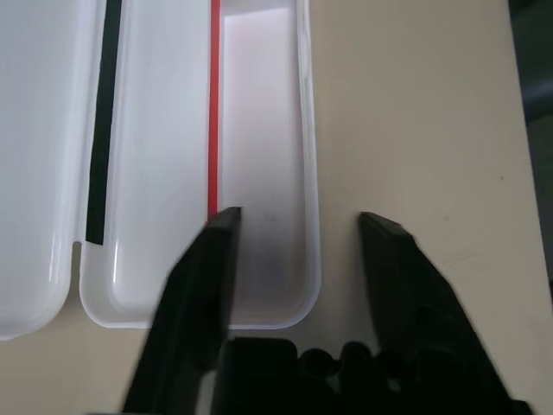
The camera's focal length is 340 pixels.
Q: what depth is point (404, 136) at
A: 12.3 centimetres
Q: Could you estimate how far point (500, 240) is from the camera?
A: 11.1 centimetres
Q: From the camera, how far is point (106, 181)?
A: 13.2 centimetres
Q: Determine whether point (184, 393) or point (171, 194) is closer to the camera.
A: Point (184, 393)
Q: Please report the distance between the lens and point (107, 177).
A: 13.3 centimetres
